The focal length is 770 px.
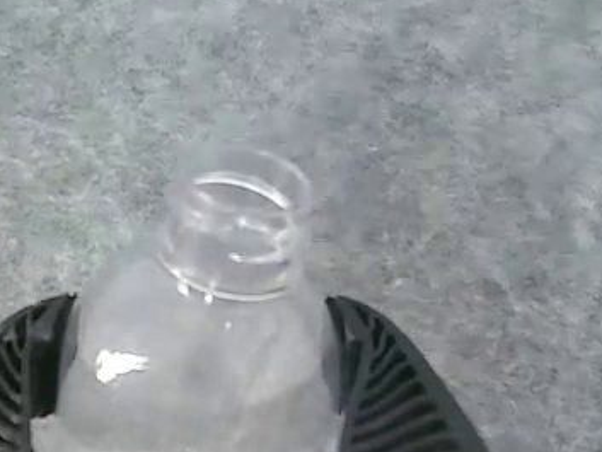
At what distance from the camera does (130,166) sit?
0.218 meters

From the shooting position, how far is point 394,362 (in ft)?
0.393

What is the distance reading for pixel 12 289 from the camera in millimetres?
208

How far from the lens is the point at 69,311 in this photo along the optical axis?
0.428 ft

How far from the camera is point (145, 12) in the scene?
0.231 meters

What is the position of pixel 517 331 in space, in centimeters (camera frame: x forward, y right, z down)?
(21.2, 5.7, 2.8)

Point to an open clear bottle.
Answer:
[205,376]

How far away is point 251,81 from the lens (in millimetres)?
227

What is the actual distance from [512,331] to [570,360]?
0.62 inches

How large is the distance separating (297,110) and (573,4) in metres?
0.090

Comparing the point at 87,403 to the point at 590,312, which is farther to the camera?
the point at 590,312

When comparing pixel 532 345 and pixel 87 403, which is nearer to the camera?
pixel 87 403

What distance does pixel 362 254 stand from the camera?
0.705ft

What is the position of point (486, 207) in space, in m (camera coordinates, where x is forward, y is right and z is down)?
(0.221, 0.051, -0.005)

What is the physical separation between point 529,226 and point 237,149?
0.274 feet

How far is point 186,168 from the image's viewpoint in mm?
218

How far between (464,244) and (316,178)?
0.044 m
